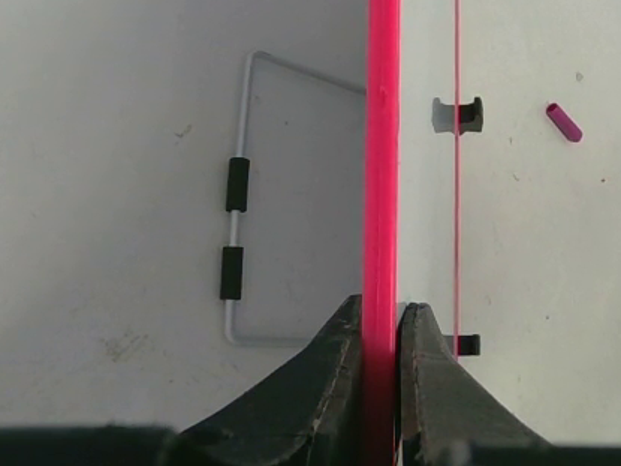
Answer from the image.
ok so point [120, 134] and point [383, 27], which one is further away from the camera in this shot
point [120, 134]
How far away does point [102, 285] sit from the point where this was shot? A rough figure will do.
30 cm
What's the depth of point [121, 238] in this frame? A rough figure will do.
30 cm
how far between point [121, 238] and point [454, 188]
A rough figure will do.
23 cm
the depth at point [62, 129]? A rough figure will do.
29 cm
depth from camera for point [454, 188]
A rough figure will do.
44 cm
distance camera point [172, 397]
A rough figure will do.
31 cm
